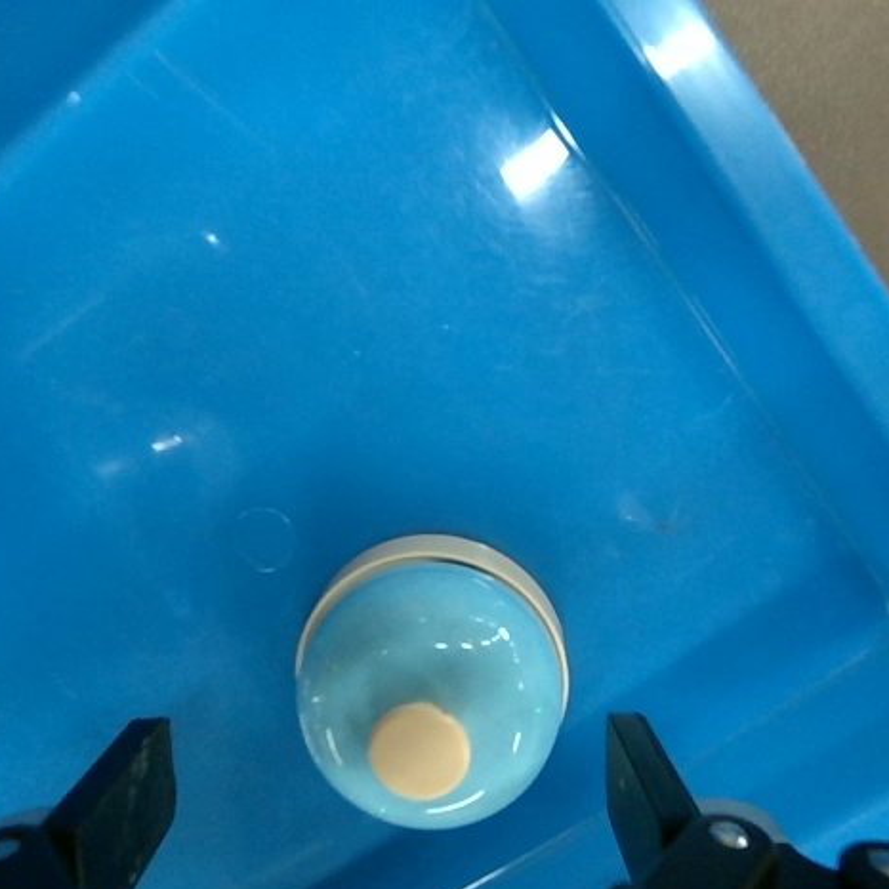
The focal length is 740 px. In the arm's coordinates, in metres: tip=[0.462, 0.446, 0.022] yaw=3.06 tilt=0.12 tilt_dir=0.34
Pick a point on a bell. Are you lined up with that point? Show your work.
Bell: at (430, 682)
Going straight down, the gripper lands at: (388, 729)
Gap right in the picture ≈ 0.012 m
Gap up in the picture ≈ 0.022 m
Picture right, in the arm's axes = (cos(yaw), sin(yaw)) = (cos(3.06), sin(3.06)) = (-0.997, 0.082)
Picture up, in the arm's axes = (-sin(yaw), cos(yaw)) = (-0.082, -0.997)
Move = gap right × picture right + gap up × picture up = 0.012 × (-0.997, 0.082) + 0.022 × (-0.082, -0.997) = (-0.014, -0.021) m
New position = tip + move = (0.462, 0.446) + (-0.014, -0.021) = (0.448, 0.425) m
Length of the move = √((-0.014)² + (-0.021)²) = 0.025 m
Lined up (within 0.02 m)? 0.025 ≥ 0.02, so no
